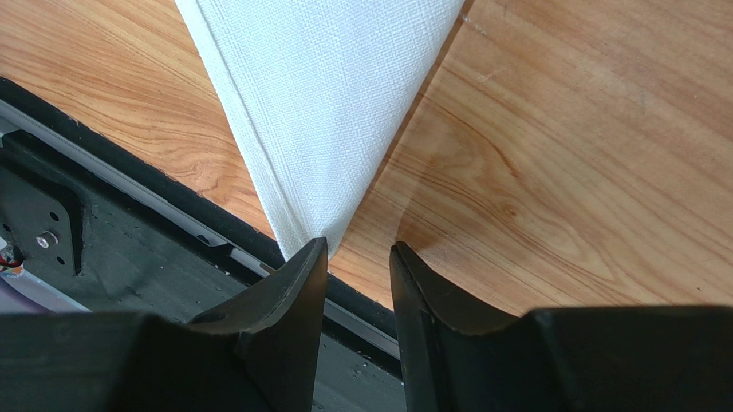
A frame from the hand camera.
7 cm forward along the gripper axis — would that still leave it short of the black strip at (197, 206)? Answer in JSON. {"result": false}
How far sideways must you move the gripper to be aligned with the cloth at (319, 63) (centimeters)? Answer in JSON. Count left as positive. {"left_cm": 1.3}
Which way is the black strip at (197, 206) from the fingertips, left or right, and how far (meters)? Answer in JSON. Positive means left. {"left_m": 0.090}
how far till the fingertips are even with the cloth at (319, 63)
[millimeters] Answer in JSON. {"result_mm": 30}
